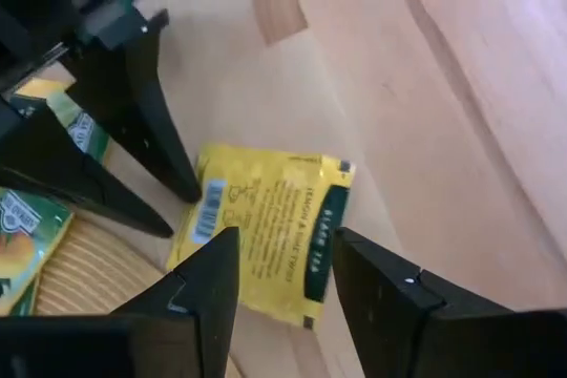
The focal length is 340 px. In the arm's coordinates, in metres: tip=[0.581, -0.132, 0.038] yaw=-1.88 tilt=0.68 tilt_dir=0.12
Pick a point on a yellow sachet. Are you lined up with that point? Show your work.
Yellow sachet: at (274, 192)
Where the gripper would land if lowered vertically: (305, 251)
Gap right in the image ≈ -0.012 m
Gap up in the image ≈ 0.025 m
Image right, in the arm's axes = (cos(yaw), sin(yaw)) = (cos(-1.88), sin(-1.88)) = (-0.304, -0.953)
Image up, in the arm's axes = (-sin(yaw), cos(yaw)) = (0.953, -0.304)
Move = gap right * image right + gap up * image up = -0.012 * (-0.304, -0.953) + 0.025 * (0.953, -0.304) = (0.027, 0.004) m
Goal = tip + move = (0.581, -0.132) + (0.027, 0.004) = (0.608, -0.128) m
Length of the move = sqrt(0.027^2 + 0.004^2) = 0.027 m
Lined up (within 0.02 m)? 0.027 >= 0.02, so no
